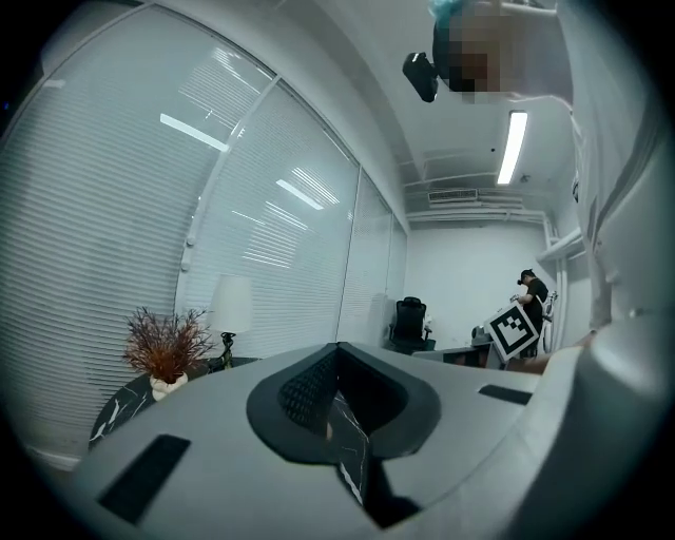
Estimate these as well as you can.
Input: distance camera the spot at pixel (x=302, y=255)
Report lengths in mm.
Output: 967
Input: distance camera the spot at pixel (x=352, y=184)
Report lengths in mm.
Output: 1404
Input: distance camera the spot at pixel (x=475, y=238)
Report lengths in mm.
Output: 2692
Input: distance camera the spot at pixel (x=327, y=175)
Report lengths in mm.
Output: 1114
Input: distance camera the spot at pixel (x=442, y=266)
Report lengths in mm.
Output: 2946
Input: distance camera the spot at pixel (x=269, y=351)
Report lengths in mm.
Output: 789
